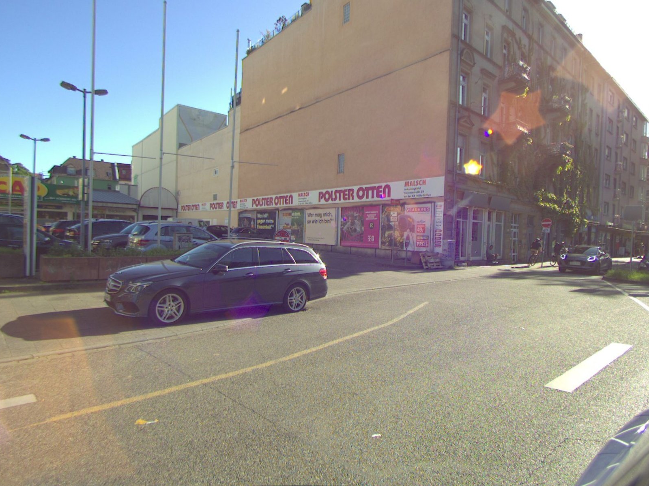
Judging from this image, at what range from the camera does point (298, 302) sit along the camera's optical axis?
9.12 metres

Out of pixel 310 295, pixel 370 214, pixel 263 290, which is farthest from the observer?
pixel 370 214

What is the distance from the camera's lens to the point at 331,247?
93.9ft

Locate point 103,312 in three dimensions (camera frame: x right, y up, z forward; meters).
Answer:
(-4.18, -1.27, 7.40)

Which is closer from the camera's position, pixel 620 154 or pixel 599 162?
pixel 599 162

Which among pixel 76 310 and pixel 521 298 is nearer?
pixel 76 310

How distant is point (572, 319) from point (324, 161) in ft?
74.6

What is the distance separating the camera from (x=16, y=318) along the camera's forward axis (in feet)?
21.4

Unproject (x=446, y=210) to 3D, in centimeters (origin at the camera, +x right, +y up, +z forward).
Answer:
(634, 161, 2140)

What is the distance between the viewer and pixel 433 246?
21770 millimetres

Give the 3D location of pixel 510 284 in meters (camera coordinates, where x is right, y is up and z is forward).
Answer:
(6.47, -1.41, 14.48)

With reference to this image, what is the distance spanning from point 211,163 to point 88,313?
137 ft

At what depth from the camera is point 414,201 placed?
75.0ft

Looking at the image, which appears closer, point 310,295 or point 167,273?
point 167,273

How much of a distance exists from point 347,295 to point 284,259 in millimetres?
3146

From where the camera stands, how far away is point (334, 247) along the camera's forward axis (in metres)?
28.5

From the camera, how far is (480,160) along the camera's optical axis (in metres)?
23.7

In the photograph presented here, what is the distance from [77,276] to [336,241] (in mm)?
19642

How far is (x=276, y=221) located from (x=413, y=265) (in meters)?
17.1

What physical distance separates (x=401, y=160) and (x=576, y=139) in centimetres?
2125

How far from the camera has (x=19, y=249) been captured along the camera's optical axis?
9.61 meters

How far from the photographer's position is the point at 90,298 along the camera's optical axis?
8.39 metres

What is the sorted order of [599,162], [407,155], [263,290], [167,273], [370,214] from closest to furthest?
1. [167,273]
2. [263,290]
3. [407,155]
4. [370,214]
5. [599,162]
